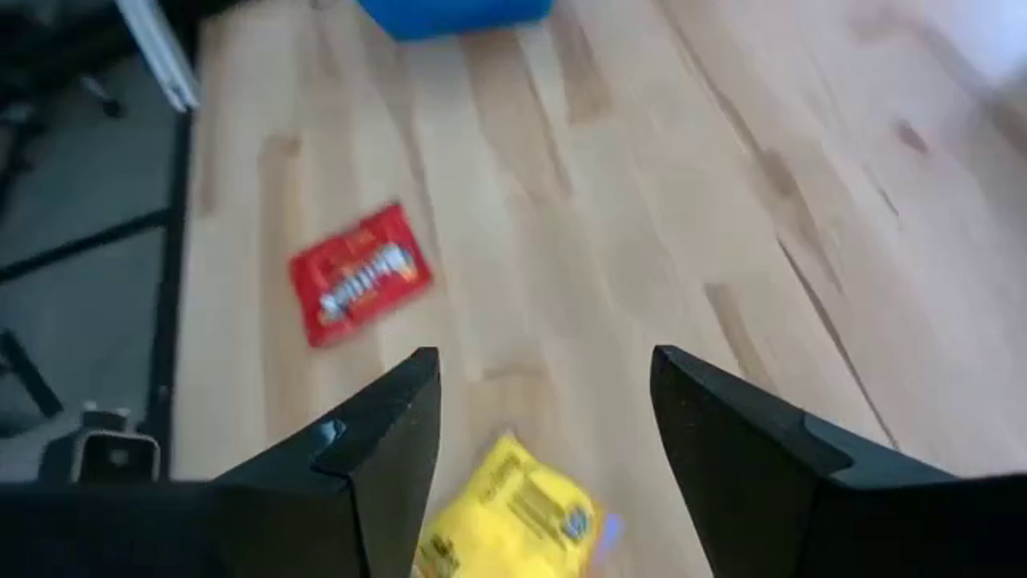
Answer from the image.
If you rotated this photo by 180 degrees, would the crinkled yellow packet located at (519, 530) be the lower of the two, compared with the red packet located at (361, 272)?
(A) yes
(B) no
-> (B)
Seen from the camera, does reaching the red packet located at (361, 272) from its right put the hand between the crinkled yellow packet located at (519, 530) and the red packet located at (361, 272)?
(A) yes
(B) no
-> (A)
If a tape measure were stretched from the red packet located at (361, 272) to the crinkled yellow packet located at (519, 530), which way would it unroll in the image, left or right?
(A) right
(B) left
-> (A)
